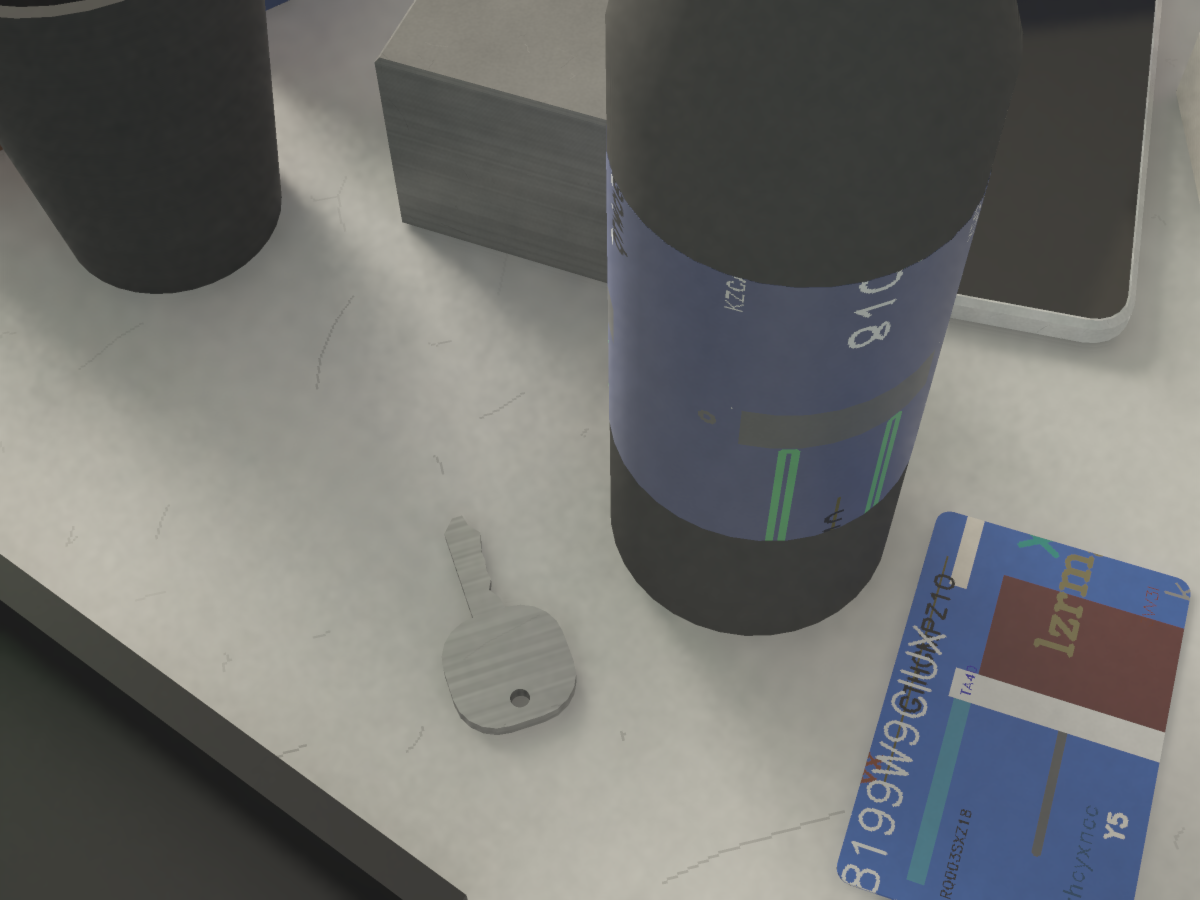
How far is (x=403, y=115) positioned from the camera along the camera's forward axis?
0.359 metres

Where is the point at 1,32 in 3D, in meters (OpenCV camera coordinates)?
(-0.111, -0.078, 0.299)

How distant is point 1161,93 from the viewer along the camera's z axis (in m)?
0.414

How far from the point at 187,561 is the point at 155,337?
0.202 feet

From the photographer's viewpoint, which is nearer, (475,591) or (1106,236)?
(475,591)

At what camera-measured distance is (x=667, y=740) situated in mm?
320

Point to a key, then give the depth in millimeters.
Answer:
[502,651], 327 millimeters

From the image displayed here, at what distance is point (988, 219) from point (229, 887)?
0.226 m

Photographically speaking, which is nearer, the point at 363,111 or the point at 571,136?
the point at 571,136

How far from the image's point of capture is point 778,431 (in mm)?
267

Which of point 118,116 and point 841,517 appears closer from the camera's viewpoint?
point 841,517

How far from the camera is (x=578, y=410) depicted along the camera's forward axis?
1.189 feet

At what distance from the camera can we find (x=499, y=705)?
32.0 cm

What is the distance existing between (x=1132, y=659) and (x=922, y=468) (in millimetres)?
60

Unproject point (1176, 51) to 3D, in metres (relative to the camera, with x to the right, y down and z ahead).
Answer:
(0.151, -0.104, 0.422)

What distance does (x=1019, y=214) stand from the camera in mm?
381

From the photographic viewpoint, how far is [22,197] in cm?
39.9

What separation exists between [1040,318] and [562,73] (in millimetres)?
122
